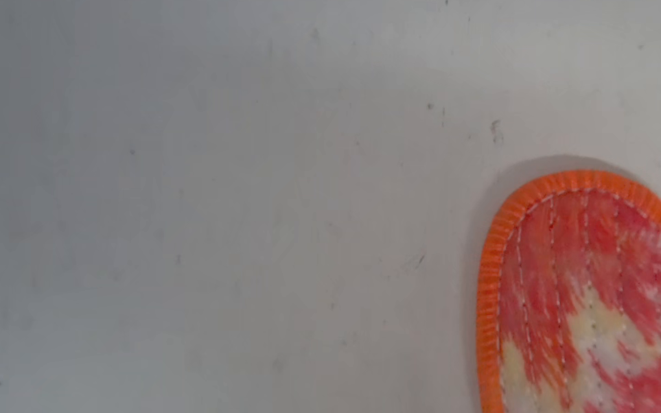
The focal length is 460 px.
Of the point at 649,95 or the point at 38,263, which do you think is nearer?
the point at 649,95

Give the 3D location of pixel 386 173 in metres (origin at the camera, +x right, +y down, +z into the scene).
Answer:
(0.017, -0.008, 0.133)

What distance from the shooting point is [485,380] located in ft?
0.373

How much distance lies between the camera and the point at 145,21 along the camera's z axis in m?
0.156

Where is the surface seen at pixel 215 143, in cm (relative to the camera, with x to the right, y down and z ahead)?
(-2.9, -1.5, 14.7)

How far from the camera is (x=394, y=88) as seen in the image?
0.445ft

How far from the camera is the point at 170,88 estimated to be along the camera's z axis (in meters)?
0.152

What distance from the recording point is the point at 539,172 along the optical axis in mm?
121

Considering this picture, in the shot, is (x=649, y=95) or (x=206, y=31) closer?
(x=649, y=95)

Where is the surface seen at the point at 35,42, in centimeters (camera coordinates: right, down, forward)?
(-7.7, -4.0, 16.3)

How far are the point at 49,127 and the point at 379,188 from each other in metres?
0.094

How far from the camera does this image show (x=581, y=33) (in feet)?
0.404

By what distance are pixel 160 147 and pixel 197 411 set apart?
7.0 cm

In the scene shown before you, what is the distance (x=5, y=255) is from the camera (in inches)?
6.21

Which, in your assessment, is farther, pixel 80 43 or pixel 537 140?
pixel 80 43

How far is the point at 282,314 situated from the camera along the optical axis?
0.446 feet

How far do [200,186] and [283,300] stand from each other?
0.038 m

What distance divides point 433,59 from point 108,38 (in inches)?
3.58

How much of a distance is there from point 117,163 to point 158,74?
0.086 ft

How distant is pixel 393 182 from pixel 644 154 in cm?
7.1

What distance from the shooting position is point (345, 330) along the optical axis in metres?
0.131
